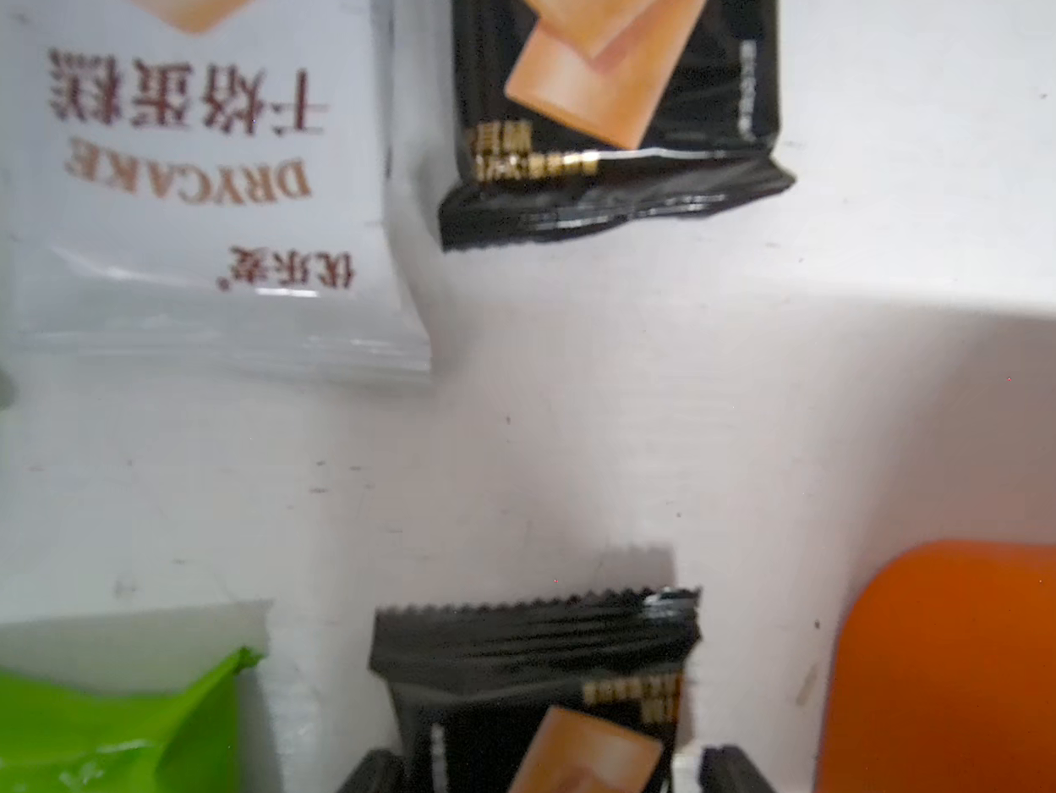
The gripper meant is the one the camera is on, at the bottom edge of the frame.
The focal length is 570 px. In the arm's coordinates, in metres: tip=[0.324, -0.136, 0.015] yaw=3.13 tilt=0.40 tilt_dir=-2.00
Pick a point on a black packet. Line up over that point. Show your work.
Black packet: pixel (535, 788)
Spot straight below the gripper: (557, 770)
Gap right in the picture ≈ -0.004 m
Gap up in the picture ≈ 0.004 m
Picture right, in the arm's axes = (cos(yaw), sin(yaw)) = (cos(3.13), sin(3.13)) = (-1.000, 0.012)
Picture up, in the arm's axes = (-sin(yaw), cos(yaw)) = (-0.012, -1.000)
Move = gap right × picture right + gap up × picture up = -0.004 × (-1.000, 0.012) + 0.004 × (-0.012, -1.000) = (0.004, -0.004) m
New position = tip + move = (0.324, -0.136) + (0.004, -0.004) = (0.328, -0.140) m
Distance to move = √(0.004² + (-0.004)²) = 0.006 m
Lined up to begin with (within 0.02 m)? 0.006 < 0.02, so yes
